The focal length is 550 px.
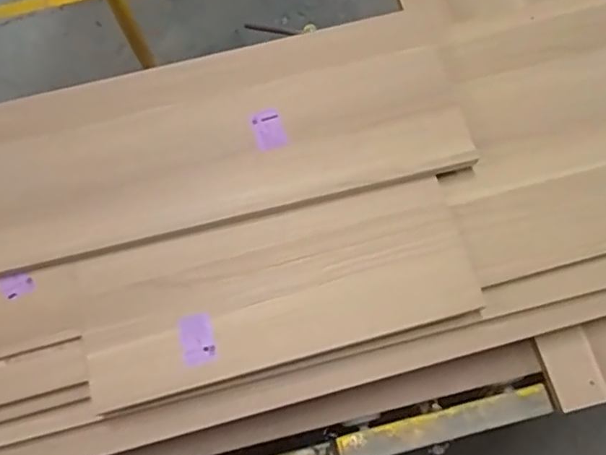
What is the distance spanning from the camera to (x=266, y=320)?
67.2cm

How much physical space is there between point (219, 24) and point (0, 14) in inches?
26.87

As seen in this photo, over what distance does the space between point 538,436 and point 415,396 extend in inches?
26.87

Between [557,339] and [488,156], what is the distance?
0.867 feet

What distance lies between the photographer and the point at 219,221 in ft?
2.326

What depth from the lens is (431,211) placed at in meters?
0.720

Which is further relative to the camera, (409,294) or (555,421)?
(555,421)

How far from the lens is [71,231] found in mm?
709

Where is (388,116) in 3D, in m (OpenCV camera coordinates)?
(0.114, -0.148, 0.741)

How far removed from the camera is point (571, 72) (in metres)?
0.784

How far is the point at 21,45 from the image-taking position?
178.9 cm

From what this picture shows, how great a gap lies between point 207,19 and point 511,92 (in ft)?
4.354

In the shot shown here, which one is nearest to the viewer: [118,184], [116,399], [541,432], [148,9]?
[116,399]

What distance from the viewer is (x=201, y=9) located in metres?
1.821

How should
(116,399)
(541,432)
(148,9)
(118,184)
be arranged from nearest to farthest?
(116,399) < (118,184) < (541,432) < (148,9)

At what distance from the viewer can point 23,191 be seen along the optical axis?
2.367 ft

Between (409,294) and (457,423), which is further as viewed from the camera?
(457,423)

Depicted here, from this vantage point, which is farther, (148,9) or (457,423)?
(148,9)

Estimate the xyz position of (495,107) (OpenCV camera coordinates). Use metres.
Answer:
(0.264, -0.164, 0.758)

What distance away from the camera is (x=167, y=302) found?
26.89 inches

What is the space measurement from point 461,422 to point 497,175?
33.9cm

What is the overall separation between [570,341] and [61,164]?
2.373 feet

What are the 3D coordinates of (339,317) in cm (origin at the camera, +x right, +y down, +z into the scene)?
(4.4, 11.0, 67.2)
